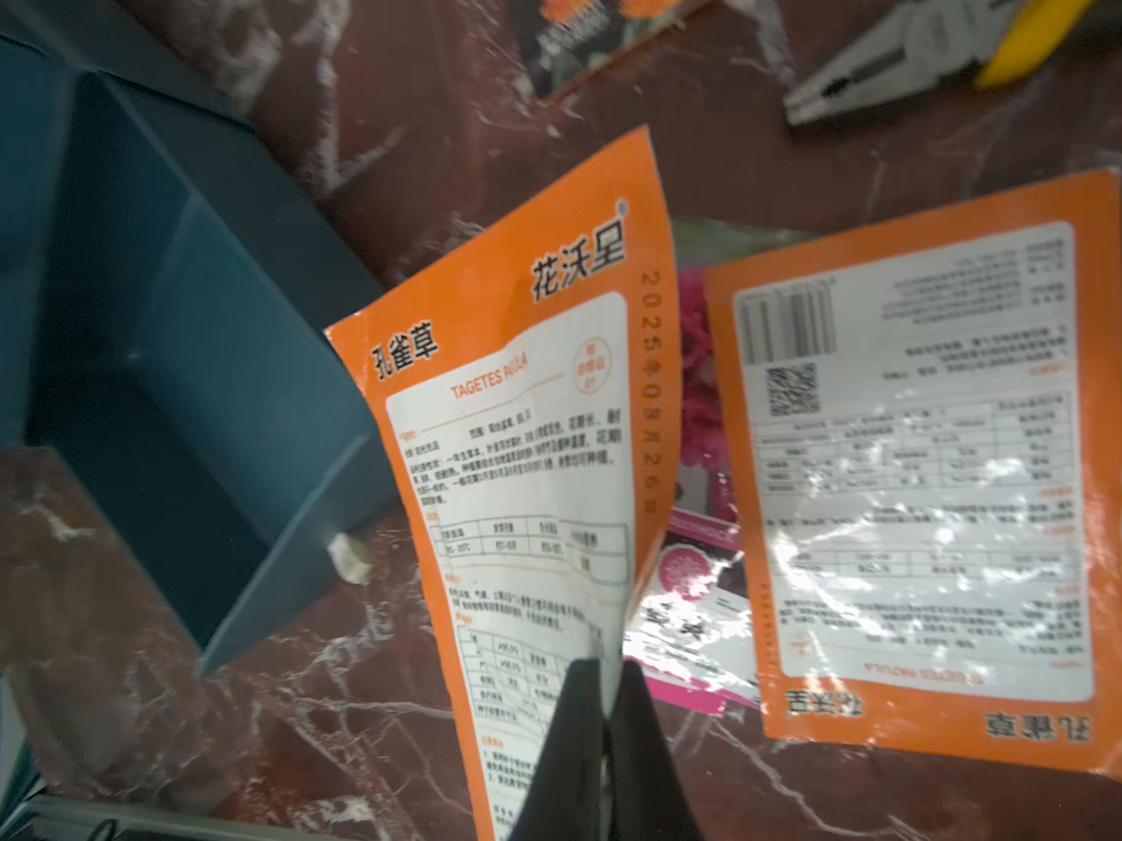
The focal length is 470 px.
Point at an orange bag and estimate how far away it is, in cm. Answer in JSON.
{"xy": [918, 345], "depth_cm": 15.4}
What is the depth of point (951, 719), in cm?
17.0
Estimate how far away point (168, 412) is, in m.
0.302
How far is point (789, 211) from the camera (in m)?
0.172
